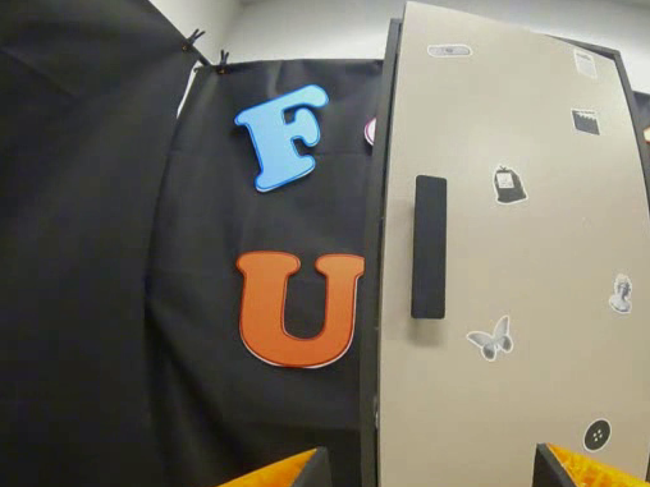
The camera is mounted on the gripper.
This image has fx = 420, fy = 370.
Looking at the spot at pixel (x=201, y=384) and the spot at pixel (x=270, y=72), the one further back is the spot at pixel (x=270, y=72).
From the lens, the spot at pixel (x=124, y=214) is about 86.6 cm away.
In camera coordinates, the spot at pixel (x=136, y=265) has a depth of 88.8 cm.
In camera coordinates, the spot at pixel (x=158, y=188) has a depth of 96.2 cm.
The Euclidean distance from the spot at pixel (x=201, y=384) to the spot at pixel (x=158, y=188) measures 52.9 cm.
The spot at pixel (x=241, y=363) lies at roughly 86.5 cm from the camera.
